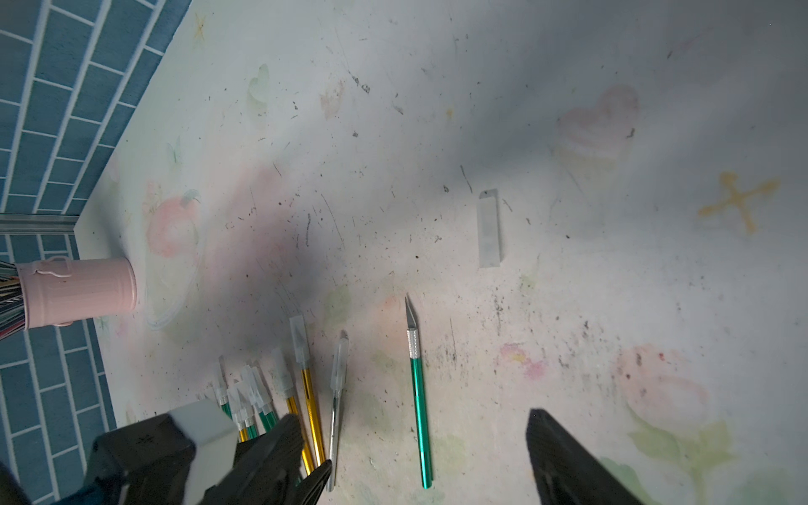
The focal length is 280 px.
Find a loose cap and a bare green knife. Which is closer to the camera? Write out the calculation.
Loose cap: at (489, 232), depth: about 18.0 cm
Bare green knife: at (418, 393), depth: about 21.6 cm
Compare the depths: 18.0 < 21.6
Closer: loose cap
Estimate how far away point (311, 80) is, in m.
0.251
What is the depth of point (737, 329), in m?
0.133
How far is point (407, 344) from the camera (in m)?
0.224
